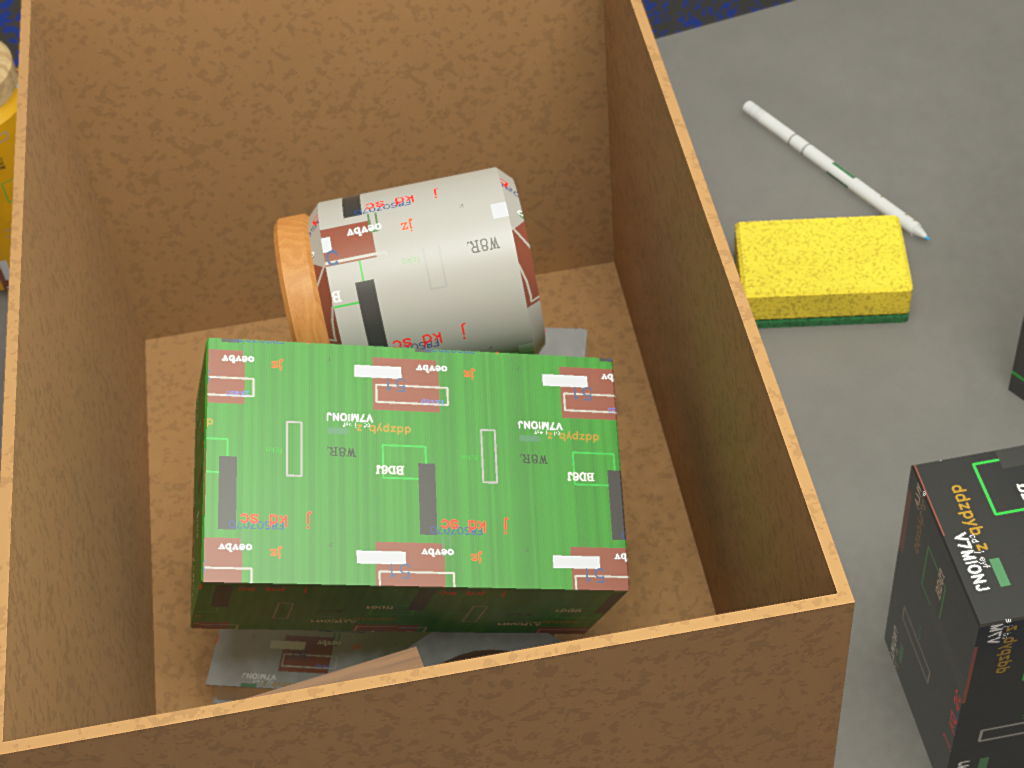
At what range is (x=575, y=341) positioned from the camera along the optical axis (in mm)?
878

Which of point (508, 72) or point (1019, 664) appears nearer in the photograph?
point (1019, 664)

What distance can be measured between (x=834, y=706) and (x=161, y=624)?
35.3 cm

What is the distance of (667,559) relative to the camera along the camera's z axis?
2.644ft

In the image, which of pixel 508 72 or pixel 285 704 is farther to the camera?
pixel 508 72

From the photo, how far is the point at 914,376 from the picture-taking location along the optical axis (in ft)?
2.861

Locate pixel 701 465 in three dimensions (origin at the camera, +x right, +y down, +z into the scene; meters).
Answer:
(0.081, 0.035, 0.753)

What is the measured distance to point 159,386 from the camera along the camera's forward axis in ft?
2.955

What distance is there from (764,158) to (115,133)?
368mm

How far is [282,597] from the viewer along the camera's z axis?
0.667 metres

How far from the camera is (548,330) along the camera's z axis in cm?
88.4

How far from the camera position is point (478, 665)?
52.1 centimetres

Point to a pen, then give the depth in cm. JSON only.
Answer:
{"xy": [833, 169], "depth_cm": 96.7}

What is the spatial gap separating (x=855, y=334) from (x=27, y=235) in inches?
16.73

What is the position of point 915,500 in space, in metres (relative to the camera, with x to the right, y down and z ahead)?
(0.157, 0.045, 0.684)

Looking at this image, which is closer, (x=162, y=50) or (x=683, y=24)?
(x=162, y=50)

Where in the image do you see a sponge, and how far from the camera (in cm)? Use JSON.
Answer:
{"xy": [824, 271], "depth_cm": 88.8}

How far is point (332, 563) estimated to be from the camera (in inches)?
25.89

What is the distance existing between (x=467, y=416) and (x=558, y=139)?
22.3cm
